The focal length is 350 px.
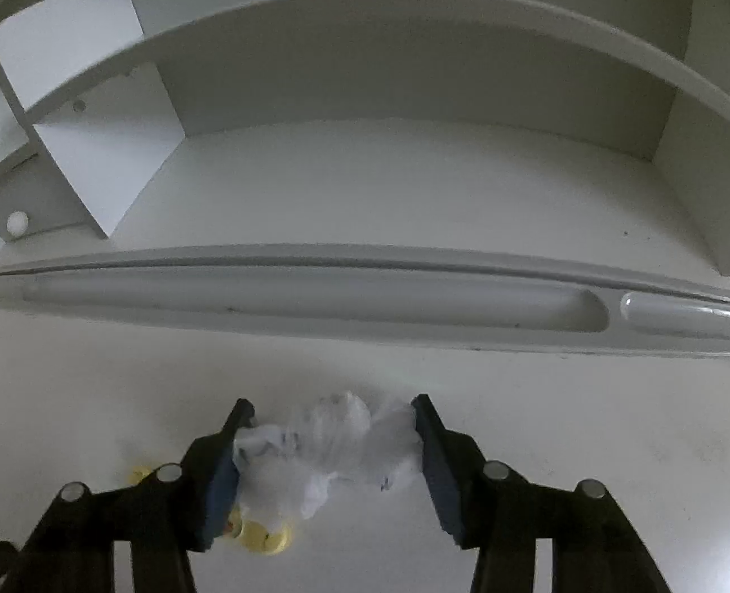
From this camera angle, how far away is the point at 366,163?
0.735ft

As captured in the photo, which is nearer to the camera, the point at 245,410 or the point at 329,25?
the point at 245,410

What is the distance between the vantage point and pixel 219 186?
0.223 m

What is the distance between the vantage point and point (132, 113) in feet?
0.675

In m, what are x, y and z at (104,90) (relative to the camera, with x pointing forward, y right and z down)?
(0.167, -0.187, -0.161)

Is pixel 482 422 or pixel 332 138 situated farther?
pixel 332 138

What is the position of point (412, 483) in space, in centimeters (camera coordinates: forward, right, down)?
(11.0, 1.8, 6.6)

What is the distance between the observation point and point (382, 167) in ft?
0.719

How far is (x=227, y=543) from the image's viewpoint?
0.096 metres

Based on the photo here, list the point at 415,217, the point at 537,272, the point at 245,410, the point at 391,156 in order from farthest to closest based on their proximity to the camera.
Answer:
the point at 391,156, the point at 415,217, the point at 537,272, the point at 245,410

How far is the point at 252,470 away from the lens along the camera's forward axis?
0.089m

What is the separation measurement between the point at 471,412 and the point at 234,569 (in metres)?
0.110

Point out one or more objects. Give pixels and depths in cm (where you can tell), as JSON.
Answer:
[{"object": "crumpled clear plastic wrapper", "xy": [332, 451]}, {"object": "white desk", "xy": [585, 460], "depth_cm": 10.7}, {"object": "shelf cubbies", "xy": [416, 178], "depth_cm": 21.1}, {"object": "yellow wrapper", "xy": [267, 539], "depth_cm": 9.1}, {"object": "long pen groove", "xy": [309, 299], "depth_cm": 16.0}]

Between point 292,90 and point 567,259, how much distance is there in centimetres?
24.1

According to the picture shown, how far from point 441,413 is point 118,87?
30.9 centimetres

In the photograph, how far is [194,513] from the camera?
0.061 meters

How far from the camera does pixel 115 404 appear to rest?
0.130 meters
